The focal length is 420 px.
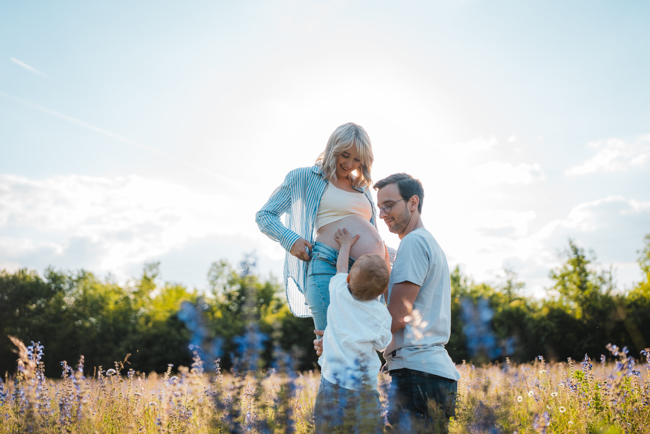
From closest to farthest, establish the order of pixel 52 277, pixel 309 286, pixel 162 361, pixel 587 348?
pixel 309 286 < pixel 587 348 < pixel 162 361 < pixel 52 277

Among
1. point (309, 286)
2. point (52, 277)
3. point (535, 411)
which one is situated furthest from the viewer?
point (52, 277)

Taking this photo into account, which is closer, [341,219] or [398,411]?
[398,411]

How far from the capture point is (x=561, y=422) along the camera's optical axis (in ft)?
12.5

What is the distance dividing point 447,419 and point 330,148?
2.17m

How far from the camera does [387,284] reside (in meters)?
2.69

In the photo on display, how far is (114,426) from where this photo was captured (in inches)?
138

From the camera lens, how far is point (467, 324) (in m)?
14.6

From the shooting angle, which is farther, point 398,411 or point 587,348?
point 587,348

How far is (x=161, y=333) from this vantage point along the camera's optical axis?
69.2ft

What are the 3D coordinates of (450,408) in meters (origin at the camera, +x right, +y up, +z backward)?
(0.77, -1.18, -2.56)

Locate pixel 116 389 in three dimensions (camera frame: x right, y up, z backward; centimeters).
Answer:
(-193, -160, -387)

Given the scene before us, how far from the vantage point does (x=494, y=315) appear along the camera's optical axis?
60.2ft

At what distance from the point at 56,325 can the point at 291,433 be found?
27.5m

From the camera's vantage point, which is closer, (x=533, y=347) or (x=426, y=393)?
(x=426, y=393)

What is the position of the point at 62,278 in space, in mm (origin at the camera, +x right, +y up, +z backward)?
(-18880, -4394, -29969)

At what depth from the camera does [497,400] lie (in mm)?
2691

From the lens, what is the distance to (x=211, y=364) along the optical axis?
109 inches

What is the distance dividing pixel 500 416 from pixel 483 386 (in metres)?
0.20

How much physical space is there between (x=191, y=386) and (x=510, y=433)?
2392 millimetres

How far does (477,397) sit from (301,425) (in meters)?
1.51

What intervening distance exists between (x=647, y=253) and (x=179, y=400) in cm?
3405

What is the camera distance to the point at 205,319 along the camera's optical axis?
8.62 ft
